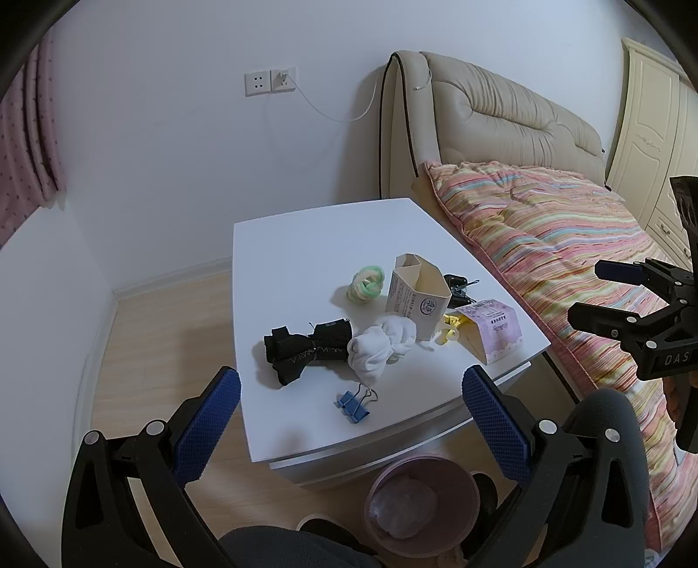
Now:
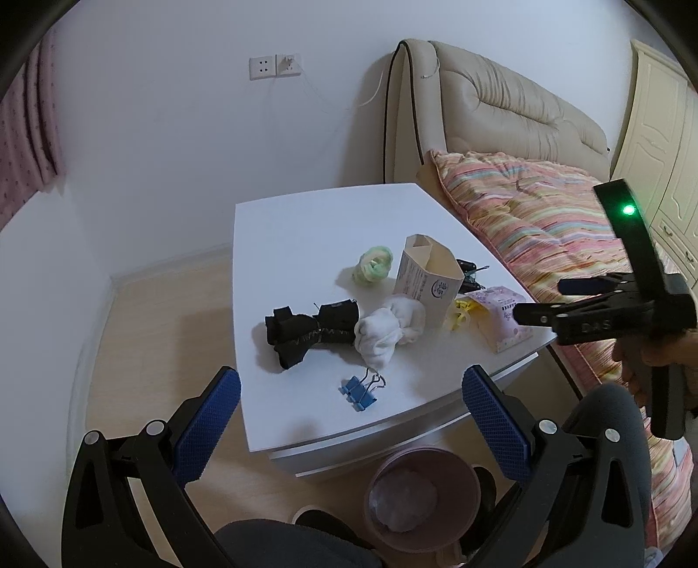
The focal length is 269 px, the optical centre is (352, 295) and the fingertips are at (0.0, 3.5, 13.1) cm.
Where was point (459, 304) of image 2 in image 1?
[448, 319]
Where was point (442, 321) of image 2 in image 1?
[432, 337]
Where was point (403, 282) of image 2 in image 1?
[394, 299]
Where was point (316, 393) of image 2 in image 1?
[313, 406]
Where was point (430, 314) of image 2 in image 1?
[420, 331]
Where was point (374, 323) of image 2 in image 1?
[365, 342]
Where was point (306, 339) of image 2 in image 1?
[302, 357]
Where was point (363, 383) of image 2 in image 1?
[356, 397]
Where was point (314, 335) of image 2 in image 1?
[310, 353]
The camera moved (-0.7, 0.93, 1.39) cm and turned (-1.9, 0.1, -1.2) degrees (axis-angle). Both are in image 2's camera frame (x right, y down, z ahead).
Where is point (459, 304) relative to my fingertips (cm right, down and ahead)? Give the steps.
Match in image 1: (448, 319)
Lens distortion: too large to triangulate
Depth by eye ≈ 26.3 cm
Right of the camera ≈ 11.1 cm
Down from the camera ≈ 0.9 cm
From the fingertips = (right, down, depth) - fingertips = (11.1, 0.9, 26.3) - (0.0, 3.5, 13.1) = (11.1, -2.6, 13.2) cm
Between the fingers? no
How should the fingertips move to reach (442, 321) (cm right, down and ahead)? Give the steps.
Match in image 1: (432, 337)
Lens distortion: small
With the camera's turn undone = (432, 337) rotated by (1.9, -0.1, 1.2) degrees = (430, 330)
Shift in x = 430 - 442 = -12 px
Pixels from centre = 430 - 352 = 78 px
Depth = (focal length · move right - pixels from centre · move ahead) / shift = (269 · (-0.7) - 78 · 1.39) / (-12) = (-188.3 - 108.42) / (-12) = -296.72 / (-12) = 24.7 cm
Right of the camera ≈ 8.6 cm
Down from the camera ≈ 2.5 cm
From the fingertips = (right, down, depth) - fingertips = (8.6, 2.5, 24.7) - (0.0, 3.5, 13.1) = (8.6, -1.0, 11.6) cm
Between the fingers? no
